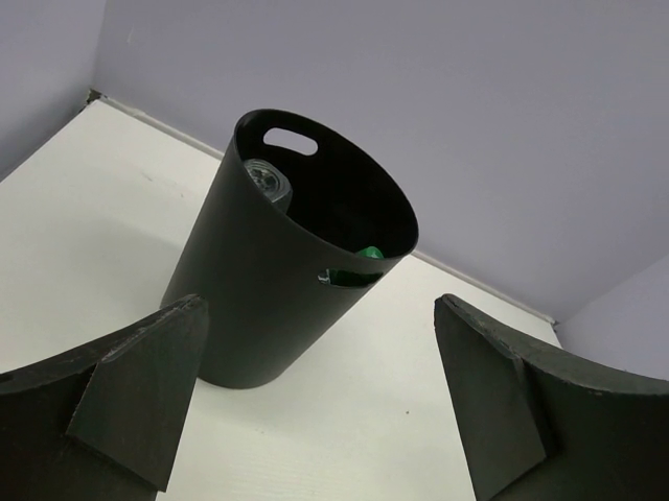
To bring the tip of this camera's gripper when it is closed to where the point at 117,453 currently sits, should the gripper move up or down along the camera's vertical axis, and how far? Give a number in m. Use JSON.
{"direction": "down", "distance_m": 0.028}

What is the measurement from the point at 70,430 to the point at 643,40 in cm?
85.3

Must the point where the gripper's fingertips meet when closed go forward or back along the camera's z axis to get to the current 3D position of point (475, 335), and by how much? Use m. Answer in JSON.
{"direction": "back", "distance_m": 0.043}

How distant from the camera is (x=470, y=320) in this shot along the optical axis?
112mm

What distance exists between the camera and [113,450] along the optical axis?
8.9 cm

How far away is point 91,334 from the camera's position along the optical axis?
0.411 m

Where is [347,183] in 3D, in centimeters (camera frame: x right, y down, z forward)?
(1.1, -8.4, 46.9)

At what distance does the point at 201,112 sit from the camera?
2.412 feet

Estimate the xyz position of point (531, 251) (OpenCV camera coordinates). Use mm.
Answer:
(445, -12, 934)

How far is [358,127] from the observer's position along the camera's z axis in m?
0.748

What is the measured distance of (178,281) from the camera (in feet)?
1.449

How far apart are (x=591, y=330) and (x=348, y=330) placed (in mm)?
760

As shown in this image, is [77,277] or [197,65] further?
[197,65]

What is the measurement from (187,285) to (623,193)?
0.853 m

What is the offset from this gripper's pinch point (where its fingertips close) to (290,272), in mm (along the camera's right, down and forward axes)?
(-32, -3, 181)

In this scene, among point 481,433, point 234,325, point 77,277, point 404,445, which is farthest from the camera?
point 404,445

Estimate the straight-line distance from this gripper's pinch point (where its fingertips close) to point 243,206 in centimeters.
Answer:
19.8

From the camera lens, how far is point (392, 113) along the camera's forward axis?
2.381 feet

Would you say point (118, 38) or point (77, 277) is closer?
point (77, 277)

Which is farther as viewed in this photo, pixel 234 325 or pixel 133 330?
pixel 234 325

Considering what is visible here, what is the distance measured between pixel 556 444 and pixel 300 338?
1.125ft

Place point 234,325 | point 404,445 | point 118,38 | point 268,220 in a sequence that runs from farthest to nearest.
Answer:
point 118,38 > point 404,445 > point 234,325 > point 268,220

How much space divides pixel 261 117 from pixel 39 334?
29.5 centimetres

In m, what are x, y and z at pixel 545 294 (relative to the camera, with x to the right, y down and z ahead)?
(0.527, 0.098, 1.031)

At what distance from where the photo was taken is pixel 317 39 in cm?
64.7

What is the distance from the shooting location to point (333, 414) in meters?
0.506

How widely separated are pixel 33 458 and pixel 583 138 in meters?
0.880
